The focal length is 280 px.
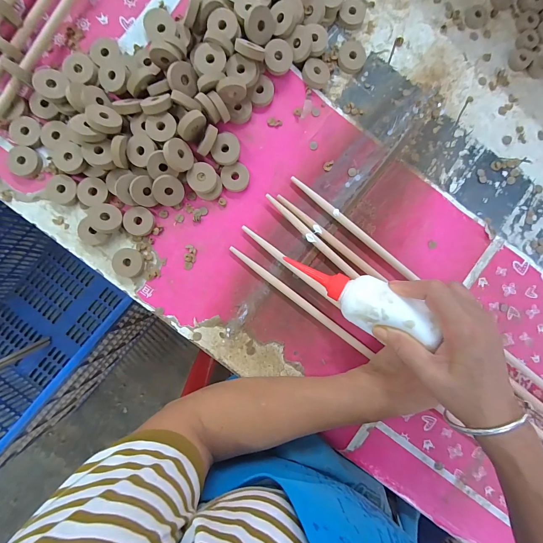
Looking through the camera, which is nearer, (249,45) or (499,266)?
(249,45)

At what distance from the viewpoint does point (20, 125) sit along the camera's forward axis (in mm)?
326

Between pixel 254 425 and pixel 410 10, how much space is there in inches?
21.80

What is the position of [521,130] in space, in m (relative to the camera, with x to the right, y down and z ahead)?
(0.341, -0.193, 0.380)

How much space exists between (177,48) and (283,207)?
0.216 metres

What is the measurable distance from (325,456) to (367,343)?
14.3cm

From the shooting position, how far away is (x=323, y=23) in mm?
358

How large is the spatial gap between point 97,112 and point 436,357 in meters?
0.429

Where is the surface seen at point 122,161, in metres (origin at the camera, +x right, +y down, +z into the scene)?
(-0.172, -0.127, 0.321)

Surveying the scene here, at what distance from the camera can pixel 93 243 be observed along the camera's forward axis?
33.5cm

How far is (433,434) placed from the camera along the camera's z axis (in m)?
0.365

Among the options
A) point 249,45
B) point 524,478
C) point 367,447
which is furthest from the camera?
point 367,447

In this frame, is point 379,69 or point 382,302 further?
point 379,69

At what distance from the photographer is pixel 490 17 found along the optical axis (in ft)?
1.235

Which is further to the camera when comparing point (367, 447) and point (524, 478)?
point (367, 447)

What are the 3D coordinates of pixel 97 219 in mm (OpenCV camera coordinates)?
(-205, -62, 328)

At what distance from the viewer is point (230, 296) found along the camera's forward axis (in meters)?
0.353

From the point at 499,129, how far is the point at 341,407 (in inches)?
16.59

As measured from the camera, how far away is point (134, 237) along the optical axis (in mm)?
344

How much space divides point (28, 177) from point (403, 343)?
1.505 ft

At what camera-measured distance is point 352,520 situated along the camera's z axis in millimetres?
225

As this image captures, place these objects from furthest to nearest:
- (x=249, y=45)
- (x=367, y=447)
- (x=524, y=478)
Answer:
(x=367, y=447) → (x=249, y=45) → (x=524, y=478)

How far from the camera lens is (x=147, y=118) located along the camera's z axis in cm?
32.2
